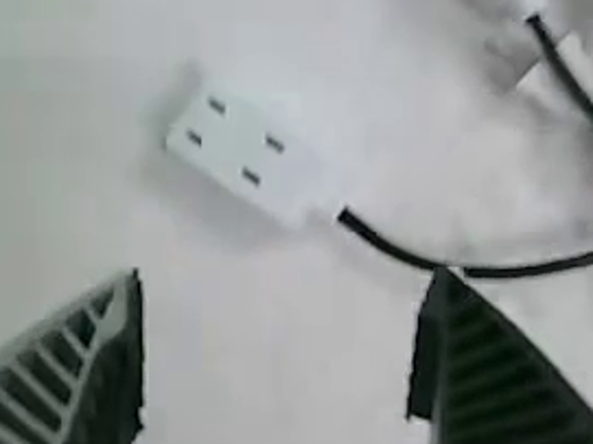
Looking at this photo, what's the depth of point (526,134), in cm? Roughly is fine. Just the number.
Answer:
28
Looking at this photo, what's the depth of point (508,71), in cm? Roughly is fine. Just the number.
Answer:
28
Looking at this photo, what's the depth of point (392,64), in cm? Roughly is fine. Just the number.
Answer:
29
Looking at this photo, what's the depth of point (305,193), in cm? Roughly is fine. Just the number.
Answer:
29
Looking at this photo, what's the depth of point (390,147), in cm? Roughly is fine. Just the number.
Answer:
29
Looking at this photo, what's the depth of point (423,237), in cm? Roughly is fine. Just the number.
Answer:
29
